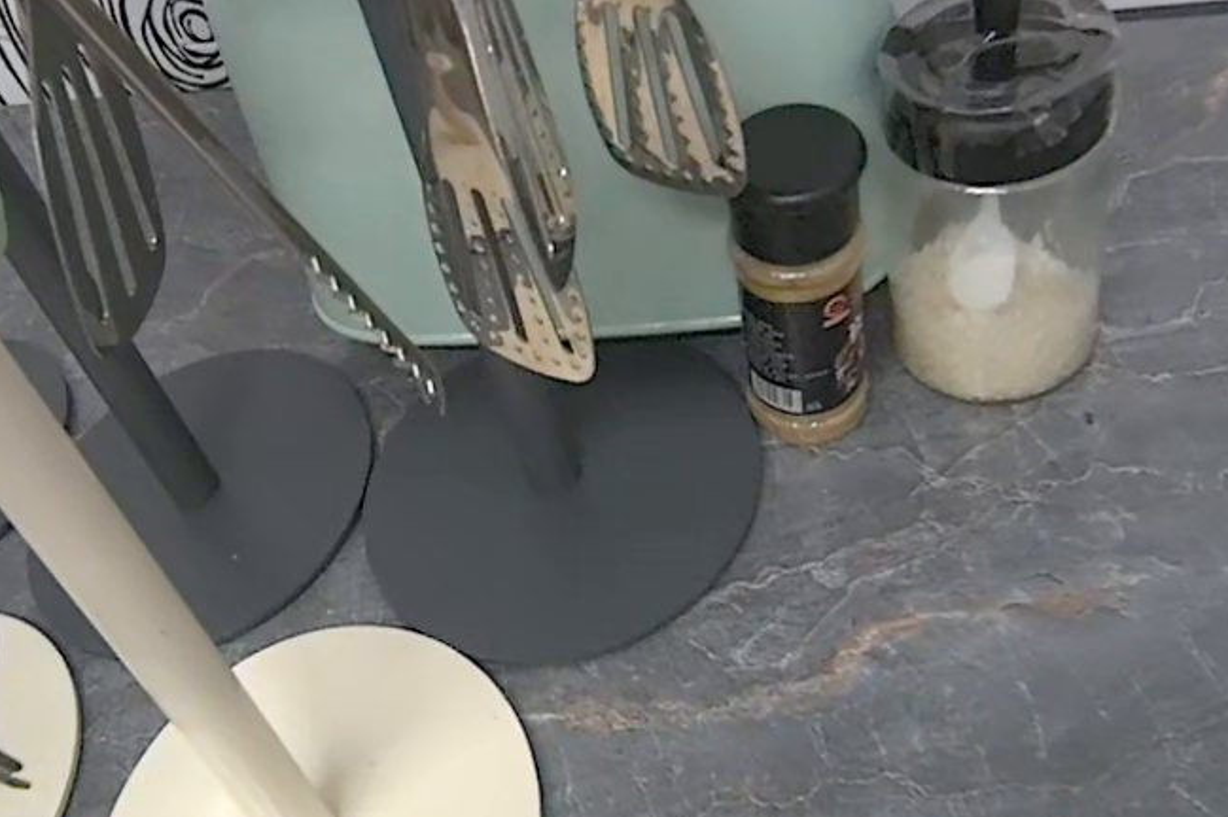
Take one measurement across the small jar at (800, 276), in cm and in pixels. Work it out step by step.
Actual span ≈ 10.7 cm
Edge pixels: (800, 104), (800, 445)
Apparent span = 445 − 104 = 341 px
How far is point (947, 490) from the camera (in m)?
0.398
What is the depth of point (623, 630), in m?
0.395
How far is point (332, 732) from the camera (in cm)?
39.8
